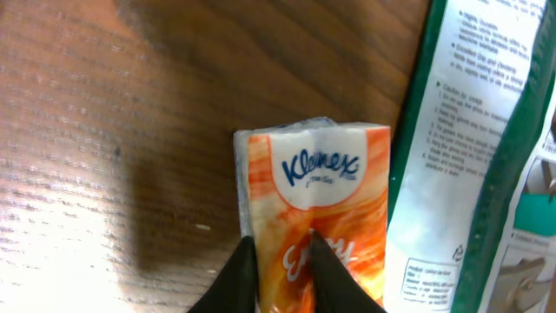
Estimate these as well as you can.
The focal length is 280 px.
At what distance from the camera does the surface at 70,18 appear? Measure in meters. Format: JSON -> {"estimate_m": 0.082}
At what distance from the camera does the surface at 96,110 appear? Measure in meters. Format: JSON -> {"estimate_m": 0.087}
At what distance from the camera does the surface at 104,29 appear? Measure in meters. Format: JSON -> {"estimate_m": 0.086}
At what distance from the camera does the surface at 94,178 appear? Measure in meters. Format: JSON -> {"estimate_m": 0.089}
At what distance from the camera does the surface at 255,166 appear? Measure in meters. Format: JSON -> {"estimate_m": 0.081}
At what distance from the camera does the surface at 519,209 appear? Measure in meters. Format: JSON -> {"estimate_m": 0.146}
If I'm looking through this camera, how far away is the surface at 317,40? Measure in meters. Format: JSON -> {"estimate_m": 0.111}
Length of the straight line joining the surface at 96,110 and the surface at 255,166? Measure in meters. Format: JSON -> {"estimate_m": 0.053}
